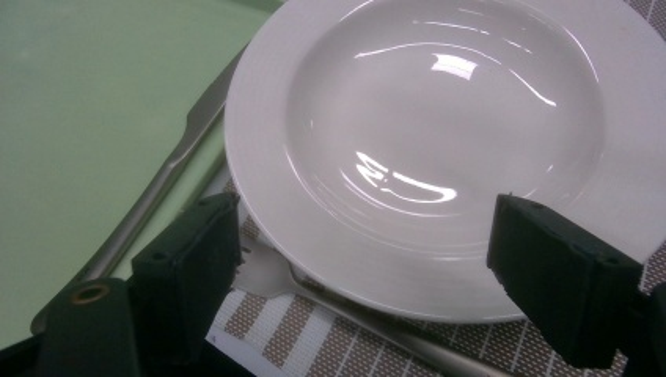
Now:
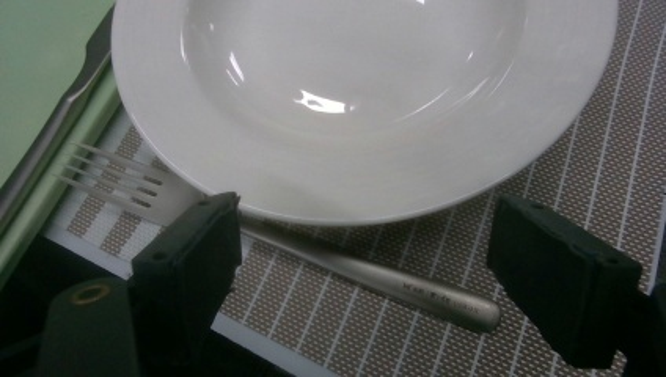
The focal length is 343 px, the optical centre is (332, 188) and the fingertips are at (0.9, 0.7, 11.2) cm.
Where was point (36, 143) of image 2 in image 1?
[138, 205]
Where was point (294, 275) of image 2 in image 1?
[376, 354]
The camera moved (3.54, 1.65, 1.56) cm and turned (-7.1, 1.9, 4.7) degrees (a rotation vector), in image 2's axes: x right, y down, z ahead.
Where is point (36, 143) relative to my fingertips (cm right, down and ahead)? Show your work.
In image 1: (138, 205)
Lens distortion: small
Corrected for the turn = (138, 205) rotated by (7.1, -1.9, -4.7) degrees = (123, 179)
Parallax in x = 123 − 36 = 87 px
Pixels from centre = 123 − 332 = -209 px
Depth = (focal length × move right − pixels from centre × move ahead) / parallax = (343 × 3.54 − (-209) × 1.56) / 87 = (1214.22 − (-326.04)) / 87 = 1540.26 / 87 = 17.7 cm
Right of the camera = (x − centre x) × depth / focal length = (36 − 332) × 17.7 / 343 = -15.3 cm
Down from the camera = (y − centre y) × depth / focal length = (143 − 188) × 17.7 / 343 = -2.3 cm
Offset = (right, down, depth) − fingertips = (-15.3, -2.3, 17.7) − (0.9, 0.7, 11.2) = (-16.2, -3.0, 6.5) cm
Between the fingers? no
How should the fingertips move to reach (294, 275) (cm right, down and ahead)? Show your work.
In image 1: (376, 354)
Lens distortion: small
Corrected for the turn = (376, 354) rotated by (7.1, -1.9, -4.7) degrees = (374, 300)
Parallax in x = 374 − 294 = 80 px
Pixels from centre = 374 − 332 = 42 px
Depth = (focal length × move right − pixels from centre × move ahead) / parallax = (343 × 3.54 − 42 × 1.56) / 80 = (1214.22 − 65.52) / 80 = 1148.7 / 80 = 14.4 cm
Right of the camera = (x − centre x) × depth / focal length = (294 − 332) × 14.4 / 343 = -1.6 cm
Down from the camera = (y − centre y) × depth / focal length = (275 − 188) × 14.4 / 343 = 3.7 cm
Offset = (right, down, depth) − fingertips = (-1.6, 3.7, 14.4) − (0.9, 0.7, 11.2) = (-2.5, 3.0, 3.2) cm
Between the fingers? no
